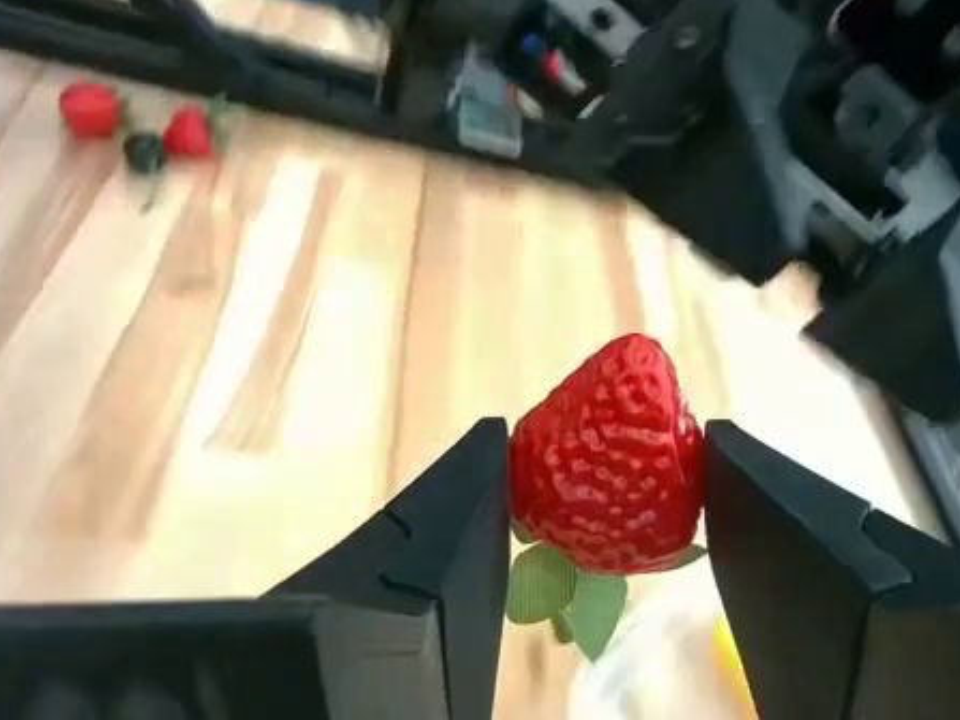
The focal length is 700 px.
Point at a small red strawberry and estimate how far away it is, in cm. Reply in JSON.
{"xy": [89, 104], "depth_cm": 42.1}
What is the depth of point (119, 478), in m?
0.303
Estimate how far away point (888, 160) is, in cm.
19.6
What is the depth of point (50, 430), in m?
0.307
